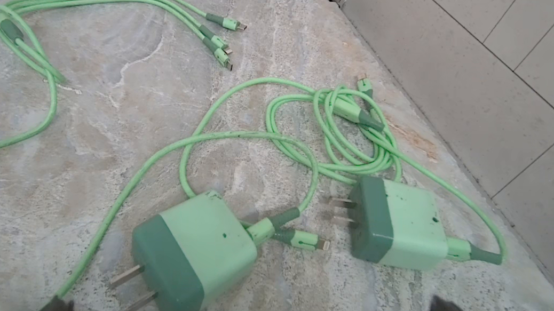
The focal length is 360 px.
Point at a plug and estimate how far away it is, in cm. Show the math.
Position in the image: (193, 247)
Edges: (147, 220), (208, 302)
Apparent size = √((208 − 147)² + (302 − 220)²) = 102 px
Real size ≈ 4.3 cm
Depth = focal length × real size ÷ apparent size = 360 × 4.3 ÷ 102 = 15.2 cm
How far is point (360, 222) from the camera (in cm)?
20.4
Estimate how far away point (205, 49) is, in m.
0.31
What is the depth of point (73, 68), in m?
0.26
